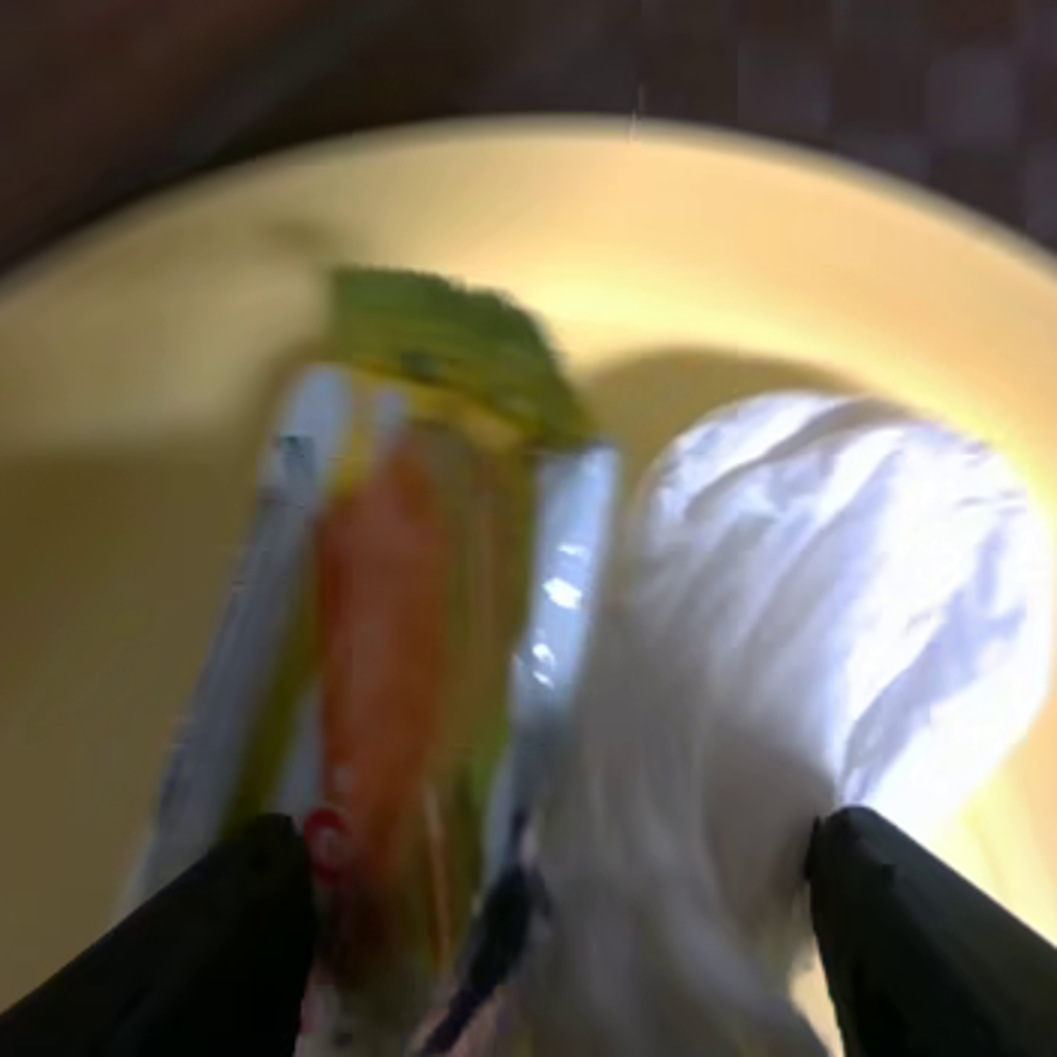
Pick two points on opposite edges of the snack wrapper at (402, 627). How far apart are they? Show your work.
Real size ≈ 6.1 cm
Endpoints: (319, 900), (503, 301)
Apparent size = √((503 − 319)² + (900 − 301)²) = 627 px
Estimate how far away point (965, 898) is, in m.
0.070
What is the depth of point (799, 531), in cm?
9.7
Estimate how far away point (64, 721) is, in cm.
10.6
